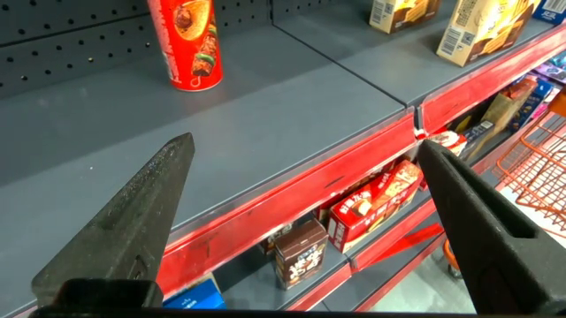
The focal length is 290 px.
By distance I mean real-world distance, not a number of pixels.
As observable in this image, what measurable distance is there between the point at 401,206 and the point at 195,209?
1.940 ft

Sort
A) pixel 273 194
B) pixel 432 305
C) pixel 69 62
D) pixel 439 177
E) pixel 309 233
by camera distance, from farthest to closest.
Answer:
pixel 432 305 > pixel 309 233 > pixel 69 62 > pixel 273 194 > pixel 439 177

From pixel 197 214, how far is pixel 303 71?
0.777 ft

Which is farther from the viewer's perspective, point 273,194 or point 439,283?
point 439,283

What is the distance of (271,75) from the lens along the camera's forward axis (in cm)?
37.5

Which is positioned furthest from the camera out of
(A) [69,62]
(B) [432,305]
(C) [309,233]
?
(B) [432,305]

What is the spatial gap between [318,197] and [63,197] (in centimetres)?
22.3

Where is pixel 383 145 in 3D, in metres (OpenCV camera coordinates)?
(0.112, -0.017, 0.311)

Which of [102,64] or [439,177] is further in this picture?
[102,64]

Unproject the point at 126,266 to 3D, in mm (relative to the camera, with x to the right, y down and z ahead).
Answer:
(-39, 27, 76)

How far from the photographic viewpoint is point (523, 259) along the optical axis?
7.2 cm

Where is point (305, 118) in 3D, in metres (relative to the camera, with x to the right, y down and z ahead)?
(0.029, -0.046, 0.315)

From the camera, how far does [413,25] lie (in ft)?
1.536

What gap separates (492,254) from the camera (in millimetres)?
81

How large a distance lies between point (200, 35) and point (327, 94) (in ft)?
0.506

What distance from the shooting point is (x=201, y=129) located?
1.000 ft

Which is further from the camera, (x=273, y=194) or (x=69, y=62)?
(x=69, y=62)

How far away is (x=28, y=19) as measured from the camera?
0.320 metres

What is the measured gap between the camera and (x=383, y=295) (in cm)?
95.6

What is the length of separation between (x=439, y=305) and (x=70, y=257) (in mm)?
1228

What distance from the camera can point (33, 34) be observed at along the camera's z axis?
1.081ft

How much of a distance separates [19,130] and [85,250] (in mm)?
333

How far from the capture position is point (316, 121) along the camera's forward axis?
311 mm
